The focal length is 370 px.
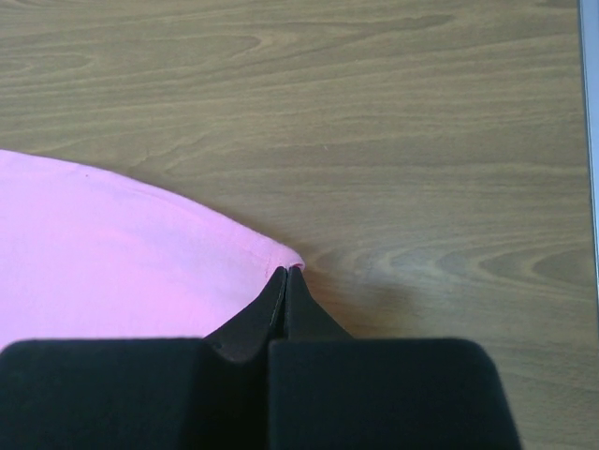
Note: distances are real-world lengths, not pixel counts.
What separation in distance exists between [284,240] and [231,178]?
0.059 meters

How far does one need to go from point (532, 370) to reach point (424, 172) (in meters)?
0.124

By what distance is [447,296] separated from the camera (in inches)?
8.34

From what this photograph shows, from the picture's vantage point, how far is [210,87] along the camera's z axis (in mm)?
278

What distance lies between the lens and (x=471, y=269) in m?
0.212

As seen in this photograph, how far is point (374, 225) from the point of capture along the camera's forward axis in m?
0.229

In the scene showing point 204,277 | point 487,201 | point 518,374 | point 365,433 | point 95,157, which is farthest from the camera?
point 95,157

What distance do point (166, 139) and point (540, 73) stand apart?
256mm

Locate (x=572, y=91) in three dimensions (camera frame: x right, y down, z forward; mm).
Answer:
(162, -82, 219)

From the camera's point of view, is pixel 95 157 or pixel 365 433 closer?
pixel 365 433

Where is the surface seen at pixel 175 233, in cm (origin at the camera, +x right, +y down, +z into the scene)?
(-8.6, 0.4, 25.3)

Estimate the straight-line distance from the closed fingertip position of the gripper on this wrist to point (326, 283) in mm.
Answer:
84

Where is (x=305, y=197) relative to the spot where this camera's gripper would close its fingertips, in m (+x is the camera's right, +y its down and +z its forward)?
(0.008, -0.039, 0.094)

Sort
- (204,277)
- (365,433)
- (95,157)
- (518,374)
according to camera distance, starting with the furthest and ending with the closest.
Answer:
(95,157) > (204,277) > (518,374) > (365,433)

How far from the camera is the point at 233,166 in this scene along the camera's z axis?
0.852ft

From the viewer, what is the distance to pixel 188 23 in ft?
0.970

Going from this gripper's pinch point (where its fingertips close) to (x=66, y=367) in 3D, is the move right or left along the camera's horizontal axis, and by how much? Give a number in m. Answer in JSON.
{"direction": "left", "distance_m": 0.016}

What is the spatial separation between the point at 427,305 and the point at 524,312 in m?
0.051

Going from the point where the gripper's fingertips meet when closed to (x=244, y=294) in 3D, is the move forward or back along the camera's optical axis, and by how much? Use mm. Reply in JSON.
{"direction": "forward", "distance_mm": 84}

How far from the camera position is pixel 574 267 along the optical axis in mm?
201

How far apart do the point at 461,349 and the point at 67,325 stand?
29.7 centimetres

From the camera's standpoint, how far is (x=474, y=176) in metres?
0.222

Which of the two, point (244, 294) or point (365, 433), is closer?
point (365, 433)

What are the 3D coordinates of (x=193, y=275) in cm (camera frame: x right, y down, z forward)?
(-7.2, 3.1, 24.5)

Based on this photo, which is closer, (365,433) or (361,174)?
(365,433)

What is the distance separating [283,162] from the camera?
252 millimetres

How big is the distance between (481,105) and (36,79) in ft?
1.185
